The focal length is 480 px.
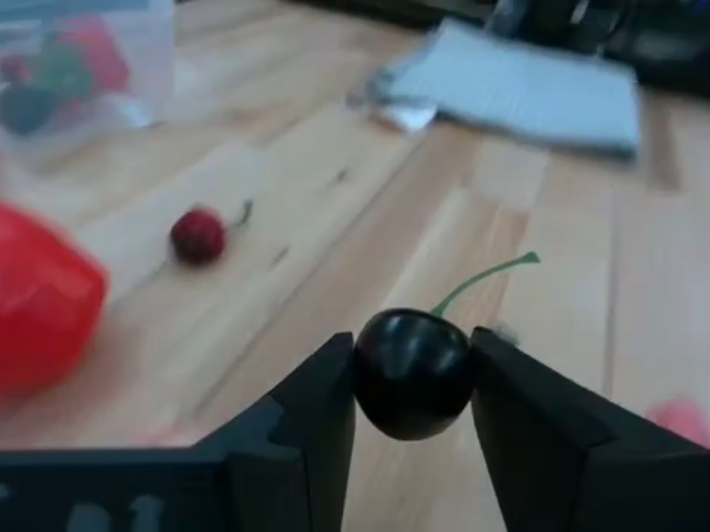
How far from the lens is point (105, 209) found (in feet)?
0.732

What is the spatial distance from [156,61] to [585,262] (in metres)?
0.251

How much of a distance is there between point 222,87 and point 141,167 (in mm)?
122

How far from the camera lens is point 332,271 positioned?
0.680 feet

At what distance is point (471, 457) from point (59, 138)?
260 millimetres

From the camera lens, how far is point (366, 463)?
14.2 centimetres

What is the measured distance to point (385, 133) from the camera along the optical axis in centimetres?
31.8

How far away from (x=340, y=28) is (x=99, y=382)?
0.451 meters

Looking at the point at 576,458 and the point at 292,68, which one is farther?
the point at 292,68

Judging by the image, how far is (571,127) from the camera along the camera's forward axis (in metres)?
0.336

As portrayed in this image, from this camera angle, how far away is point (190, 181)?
249mm

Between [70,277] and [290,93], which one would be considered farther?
[290,93]

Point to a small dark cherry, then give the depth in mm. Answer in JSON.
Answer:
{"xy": [408, 398], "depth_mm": 91}

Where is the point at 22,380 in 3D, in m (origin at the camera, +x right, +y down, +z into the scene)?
(-0.095, 0.033, 0.137)

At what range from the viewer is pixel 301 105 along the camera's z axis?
0.337 meters

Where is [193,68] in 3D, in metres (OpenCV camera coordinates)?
(-0.123, -0.151, 0.368)

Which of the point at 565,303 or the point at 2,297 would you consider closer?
the point at 2,297

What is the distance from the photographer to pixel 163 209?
0.228 meters

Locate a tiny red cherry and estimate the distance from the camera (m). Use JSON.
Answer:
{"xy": [197, 235], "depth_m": 0.195}
